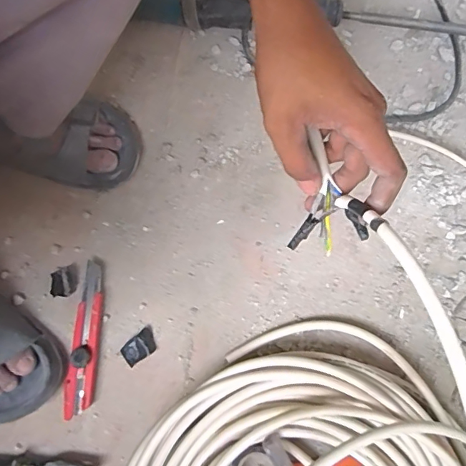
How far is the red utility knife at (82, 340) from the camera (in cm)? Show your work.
Opposite edges: (96, 258), (71, 419)
Actual size parallel to the image plane ≈ 18.5 cm
Apparent size = √((96 − 71)² + (419 − 258)²) = 163 px
Focal length ≈ 460 px
Depth = focal length × actual size / apparent size = 460 × 18.5 / 163 = 52.2 cm
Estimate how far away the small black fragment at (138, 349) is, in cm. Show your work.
Opposite edges: (122, 358), (153, 333)
Actual size parallel to the image plane ≈ 4.6 cm
Apparent size = √((153 − 122)² + (358 − 333)²) = 40 px
Depth = focal length × actual size / apparent size = 460 × 4.6 / 40 = 52.9 cm
